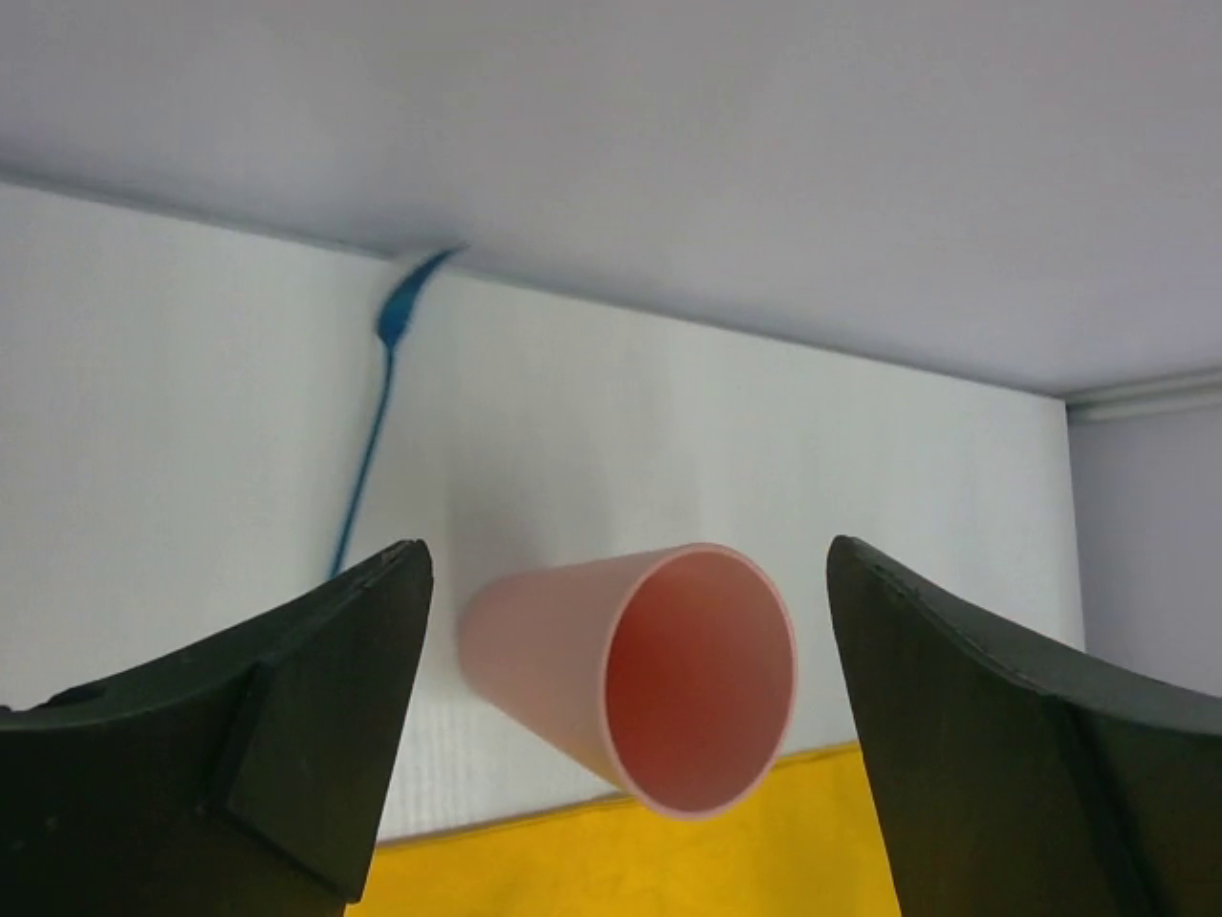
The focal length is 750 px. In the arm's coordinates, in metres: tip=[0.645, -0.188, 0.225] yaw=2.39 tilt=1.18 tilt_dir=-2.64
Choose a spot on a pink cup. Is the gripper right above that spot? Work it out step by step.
Pink cup: at (646, 663)
Spot straight below the gripper: (345, 581)
Offset right in the picture ≈ 0.110 m
Offset up in the picture ≈ -0.033 m
Picture right, in the arm's axes = (cos(yaw), sin(yaw)) = (cos(2.39), sin(2.39)) = (-0.731, 0.683)
Picture up, in the arm's axes = (-sin(yaw), cos(yaw)) = (-0.683, -0.731)
Move = offset right × picture right + offset up × picture up = 0.110 × (-0.731, 0.683) + (-0.033) × (-0.683, -0.731) = (-0.058, 0.099) m
Goal = tip + move = (0.645, -0.188) + (-0.058, 0.099) = (0.587, -0.089) m
Distance to move = √((-0.058)² + 0.099²) = 0.115 m
Lined up (within 0.02 m)? 0.115 ≥ 0.02, so no
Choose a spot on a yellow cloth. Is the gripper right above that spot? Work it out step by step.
Yellow cloth: at (799, 849)
Spot straight below the gripper: (345, 581)
Offset right in the picture ≈ 0.273 m
Offset up in the picture ≈ -0.149 m
Picture right, in the arm's axes = (cos(yaw), sin(yaw)) = (cos(2.39), sin(2.39)) = (-0.731, 0.683)
Picture up, in the arm's axes = (-sin(yaw), cos(yaw)) = (-0.683, -0.731)
Move = offset right × picture right + offset up × picture up = 0.273 × (-0.731, 0.683) + (-0.149) × (-0.683, -0.731) = (-0.098, 0.295) m
Goal = tip + move = (0.645, -0.188) + (-0.098, 0.295) = (0.547, 0.107) m
Distance to move = √((-0.098)² + 0.295²) = 0.311 m
Lined up (within 0.02 m)? 0.311 ≥ 0.02, so no
